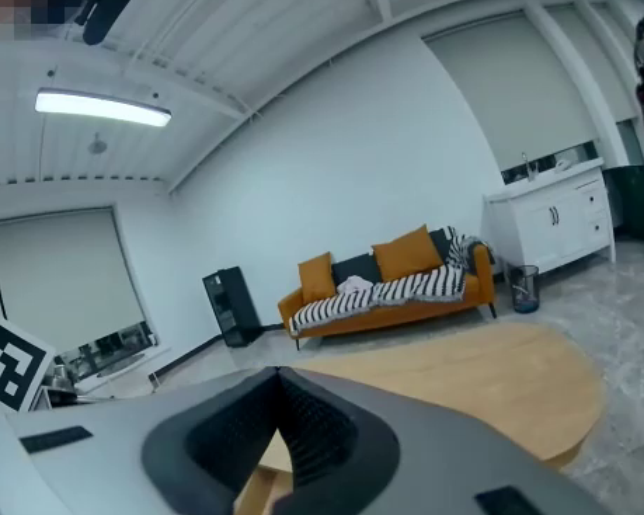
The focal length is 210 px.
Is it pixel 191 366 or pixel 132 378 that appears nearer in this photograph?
pixel 132 378

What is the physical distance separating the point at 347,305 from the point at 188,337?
7.970 ft

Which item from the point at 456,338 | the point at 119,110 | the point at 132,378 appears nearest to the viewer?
the point at 456,338

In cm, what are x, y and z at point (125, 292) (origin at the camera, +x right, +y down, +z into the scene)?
(-257.7, 46.1, 206.6)

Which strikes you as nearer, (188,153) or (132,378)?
(132,378)

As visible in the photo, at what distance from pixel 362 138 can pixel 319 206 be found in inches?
32.21

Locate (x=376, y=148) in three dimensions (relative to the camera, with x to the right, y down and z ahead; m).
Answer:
(0.549, -1.046, 1.943)

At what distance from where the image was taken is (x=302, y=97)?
2.058 meters

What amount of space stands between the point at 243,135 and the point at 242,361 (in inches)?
107.39

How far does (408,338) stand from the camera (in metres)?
1.538

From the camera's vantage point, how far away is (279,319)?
2654 millimetres

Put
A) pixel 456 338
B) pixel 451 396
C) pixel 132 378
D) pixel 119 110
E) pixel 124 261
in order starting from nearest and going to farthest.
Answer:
pixel 451 396 < pixel 456 338 < pixel 119 110 < pixel 132 378 < pixel 124 261

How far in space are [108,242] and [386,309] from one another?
3.388 meters

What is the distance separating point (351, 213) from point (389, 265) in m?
0.652

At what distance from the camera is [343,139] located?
2.022m

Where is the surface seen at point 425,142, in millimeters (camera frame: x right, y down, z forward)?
(981, -1046, 1791)

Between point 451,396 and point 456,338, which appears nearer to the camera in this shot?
point 451,396

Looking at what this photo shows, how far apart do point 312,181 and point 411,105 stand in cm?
124.0

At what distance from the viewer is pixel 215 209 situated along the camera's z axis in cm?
268.3

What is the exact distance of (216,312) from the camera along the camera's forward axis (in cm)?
250.1

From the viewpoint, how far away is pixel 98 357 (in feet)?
5.023

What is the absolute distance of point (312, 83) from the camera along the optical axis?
1994 millimetres

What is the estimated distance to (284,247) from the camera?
2.444m
